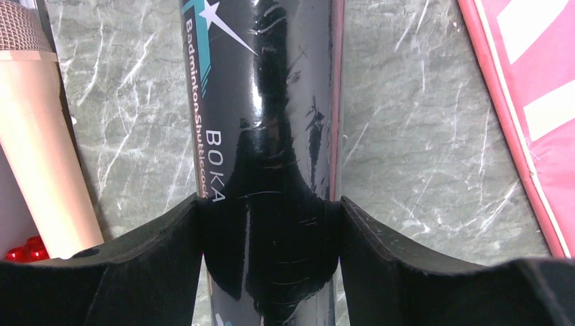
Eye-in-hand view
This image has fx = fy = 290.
How far does the hand have to reach forward to get level with the dark tube @ <262, 44>?
0.9 centimetres.
With a tolerance of 4 centimetres, is the gripper pointed at the dark tube @ <262, 44>?
[A] Yes
[B] No
B
